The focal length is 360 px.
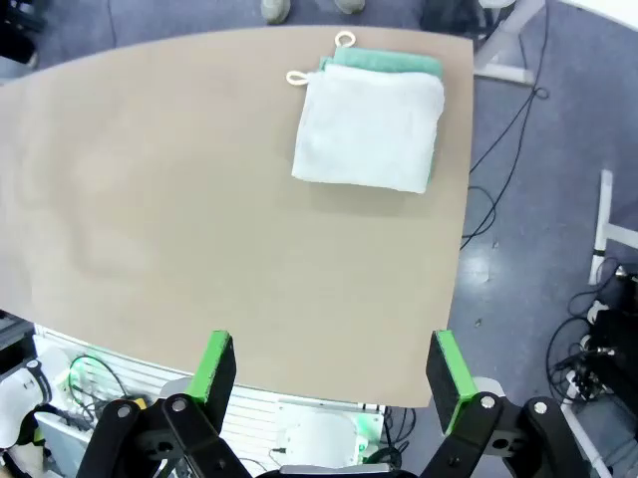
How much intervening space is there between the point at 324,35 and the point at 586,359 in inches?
65.28

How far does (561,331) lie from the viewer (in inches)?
53.20

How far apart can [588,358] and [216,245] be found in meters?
1.61

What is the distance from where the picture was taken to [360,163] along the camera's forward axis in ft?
1.45

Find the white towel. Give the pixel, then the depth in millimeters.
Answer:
[371,128], 428 millimeters

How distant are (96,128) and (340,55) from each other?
1.507 feet

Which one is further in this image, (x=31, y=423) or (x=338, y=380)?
(x=31, y=423)

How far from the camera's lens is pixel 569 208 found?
1.25m

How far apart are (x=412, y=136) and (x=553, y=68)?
128.1 centimetres

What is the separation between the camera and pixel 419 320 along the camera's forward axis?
535mm

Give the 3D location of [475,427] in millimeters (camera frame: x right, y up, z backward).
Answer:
(40, -47, -80)

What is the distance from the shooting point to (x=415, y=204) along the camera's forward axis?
505mm

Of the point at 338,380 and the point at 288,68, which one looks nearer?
the point at 288,68

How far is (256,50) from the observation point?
495mm

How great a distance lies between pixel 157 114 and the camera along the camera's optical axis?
21.14 inches

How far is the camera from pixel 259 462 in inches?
32.03

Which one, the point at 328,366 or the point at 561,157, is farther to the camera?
the point at 561,157

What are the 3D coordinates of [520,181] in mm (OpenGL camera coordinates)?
(799, 260, -1274)
